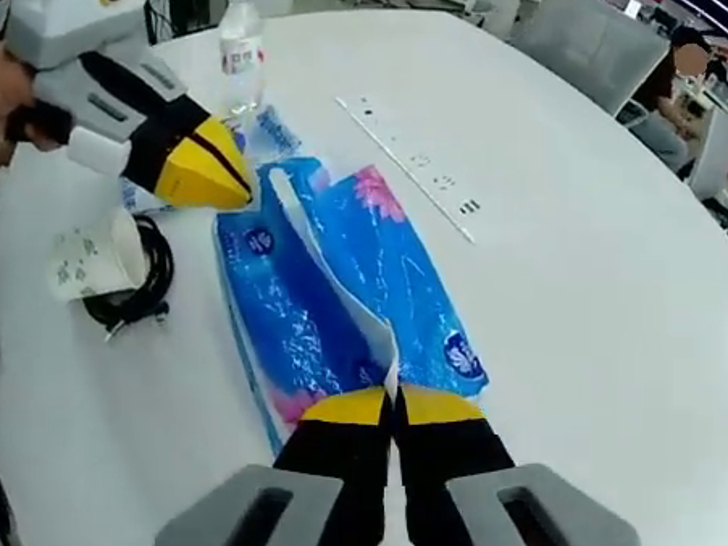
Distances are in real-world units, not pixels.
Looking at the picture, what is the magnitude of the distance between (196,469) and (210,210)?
0.24 m

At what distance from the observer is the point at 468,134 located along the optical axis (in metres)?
0.45

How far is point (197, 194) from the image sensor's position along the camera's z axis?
153 millimetres

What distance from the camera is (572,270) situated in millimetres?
334

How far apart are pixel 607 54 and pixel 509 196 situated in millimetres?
710

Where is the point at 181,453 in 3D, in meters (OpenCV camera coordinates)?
(-0.138, 0.139, 0.206)

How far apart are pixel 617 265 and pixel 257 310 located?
415 mm

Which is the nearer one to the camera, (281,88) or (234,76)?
(234,76)

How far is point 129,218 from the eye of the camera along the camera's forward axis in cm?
24.4

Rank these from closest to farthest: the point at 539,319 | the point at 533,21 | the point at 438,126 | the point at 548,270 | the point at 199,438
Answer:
the point at 199,438
the point at 539,319
the point at 548,270
the point at 438,126
the point at 533,21

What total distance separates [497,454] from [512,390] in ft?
0.72

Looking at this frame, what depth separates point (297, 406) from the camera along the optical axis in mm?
141

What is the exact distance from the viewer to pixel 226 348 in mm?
255

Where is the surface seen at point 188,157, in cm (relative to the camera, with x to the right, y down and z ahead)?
(-8.6, -5.3, 14.2)

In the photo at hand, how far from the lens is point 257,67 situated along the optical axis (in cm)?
36.1

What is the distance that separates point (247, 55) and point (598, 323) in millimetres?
508

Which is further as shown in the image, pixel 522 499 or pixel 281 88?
pixel 281 88

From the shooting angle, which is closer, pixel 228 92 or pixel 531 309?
pixel 531 309

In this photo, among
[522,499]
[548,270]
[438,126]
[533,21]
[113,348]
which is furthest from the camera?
[533,21]

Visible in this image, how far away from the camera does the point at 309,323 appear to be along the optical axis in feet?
0.49

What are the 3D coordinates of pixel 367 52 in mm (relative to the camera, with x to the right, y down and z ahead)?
(0, -425, 564)

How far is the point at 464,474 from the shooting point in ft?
0.21

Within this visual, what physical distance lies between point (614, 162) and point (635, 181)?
5.5cm
